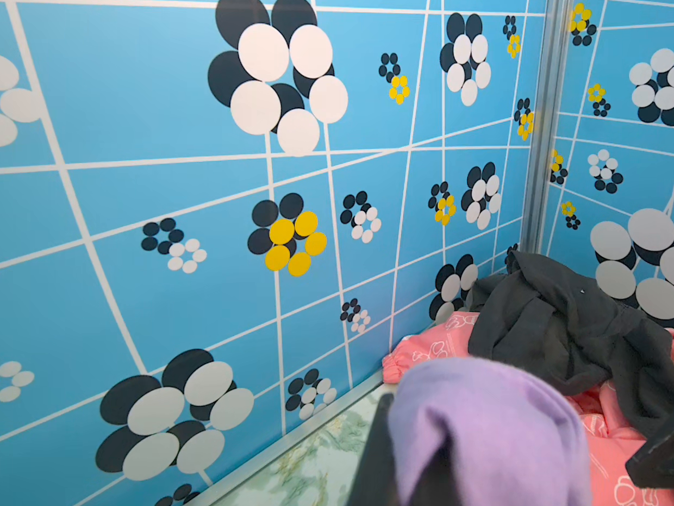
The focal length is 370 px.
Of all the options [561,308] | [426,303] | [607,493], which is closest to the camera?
[607,493]

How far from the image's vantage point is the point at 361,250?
0.57 m

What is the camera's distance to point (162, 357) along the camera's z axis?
475mm

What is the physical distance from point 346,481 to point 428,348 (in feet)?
0.71

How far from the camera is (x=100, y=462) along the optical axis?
483 millimetres

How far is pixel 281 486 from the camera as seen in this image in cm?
52.7

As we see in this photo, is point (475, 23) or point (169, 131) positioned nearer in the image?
point (169, 131)

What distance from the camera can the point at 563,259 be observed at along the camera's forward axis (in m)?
0.76

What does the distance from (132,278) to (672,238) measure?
0.82 meters

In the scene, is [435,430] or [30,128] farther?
[30,128]

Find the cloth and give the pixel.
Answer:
(488,437)

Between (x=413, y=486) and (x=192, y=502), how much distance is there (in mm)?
580

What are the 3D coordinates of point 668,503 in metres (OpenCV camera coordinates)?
(0.344, 0.244, 0.358)

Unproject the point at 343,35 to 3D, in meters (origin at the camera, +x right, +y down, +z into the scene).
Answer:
(0.009, -0.252, 0.428)

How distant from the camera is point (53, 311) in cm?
40.1

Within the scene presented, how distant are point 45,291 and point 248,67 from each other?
272mm

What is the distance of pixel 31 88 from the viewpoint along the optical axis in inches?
12.87

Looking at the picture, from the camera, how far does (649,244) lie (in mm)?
599
